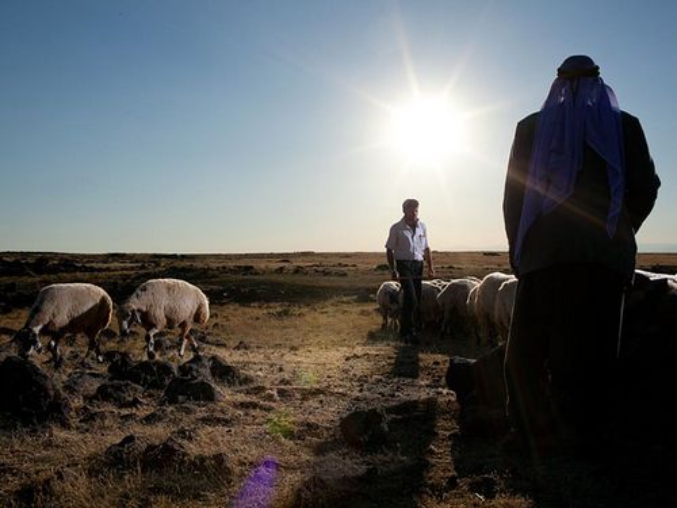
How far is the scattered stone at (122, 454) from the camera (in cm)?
457.8
